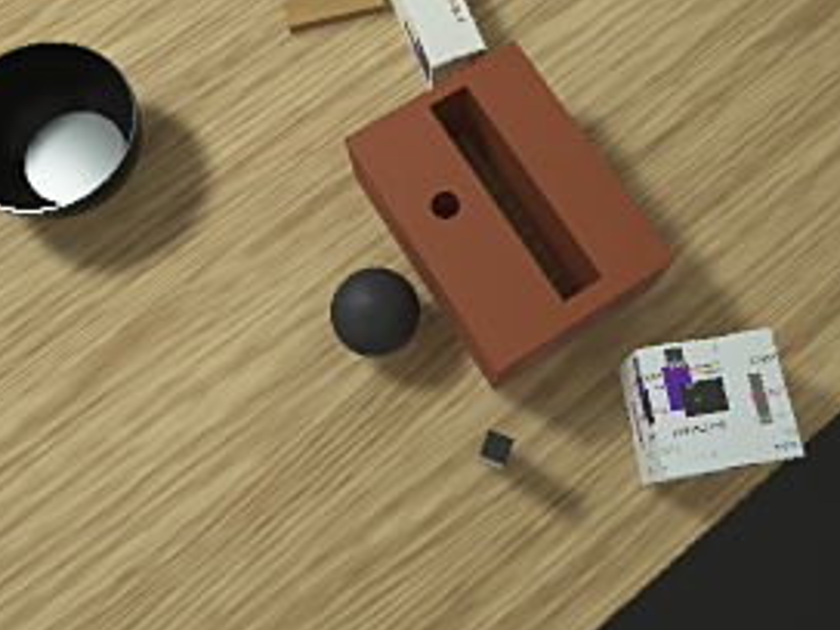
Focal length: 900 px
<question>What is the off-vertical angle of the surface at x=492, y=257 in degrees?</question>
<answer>Approx. 90°.</answer>
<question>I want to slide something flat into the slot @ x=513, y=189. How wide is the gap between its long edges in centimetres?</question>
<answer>Approx. 2.8 centimetres.</answer>
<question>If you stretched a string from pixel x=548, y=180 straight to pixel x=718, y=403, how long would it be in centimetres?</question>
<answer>Approx. 16.3 centimetres.</answer>
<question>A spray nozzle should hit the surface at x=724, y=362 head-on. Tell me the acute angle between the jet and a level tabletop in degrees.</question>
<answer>Approx. 90°.</answer>
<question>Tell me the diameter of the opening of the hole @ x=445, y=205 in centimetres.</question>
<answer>Approx. 1.8 centimetres.</answer>
